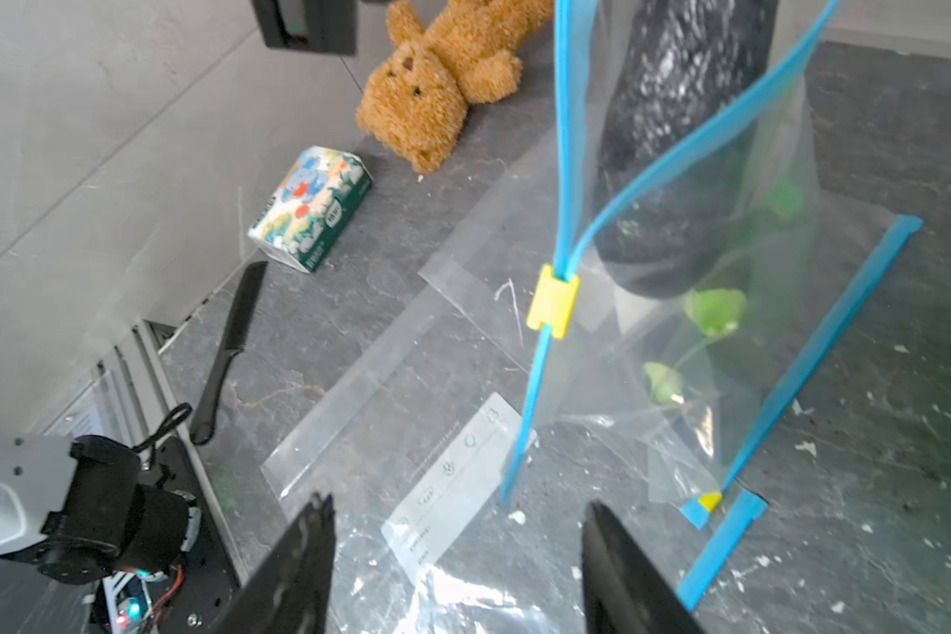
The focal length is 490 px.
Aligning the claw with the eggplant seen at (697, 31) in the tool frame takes 5.4 cm right and 7.8 cm up.
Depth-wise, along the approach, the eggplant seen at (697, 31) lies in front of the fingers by 6.2 cm.
